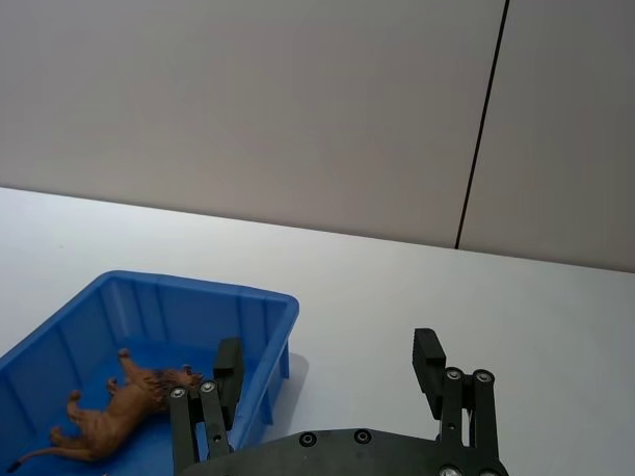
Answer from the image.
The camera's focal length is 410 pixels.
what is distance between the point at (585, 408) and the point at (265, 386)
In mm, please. 263
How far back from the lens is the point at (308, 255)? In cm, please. 51.9
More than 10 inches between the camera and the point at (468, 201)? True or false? true
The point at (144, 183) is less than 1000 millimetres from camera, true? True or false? true
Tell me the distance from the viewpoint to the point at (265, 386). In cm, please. 25.9
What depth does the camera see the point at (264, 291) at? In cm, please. 33.6
